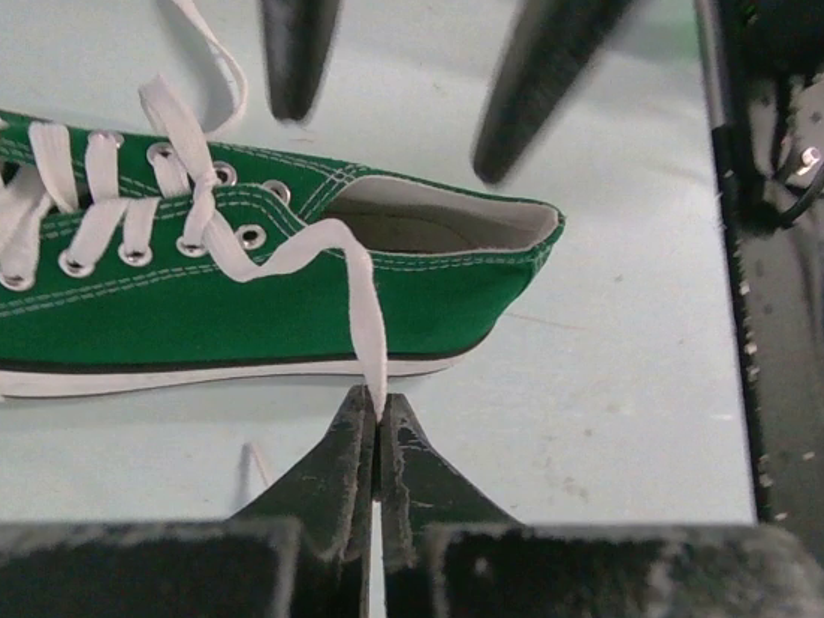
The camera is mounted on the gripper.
Cutting the print down the middle and keeping only the left piece, would you still have most of the shoe? Answer: yes
Which way, right or left, is the correct direction to pan the camera to centre the shoe? Answer: left
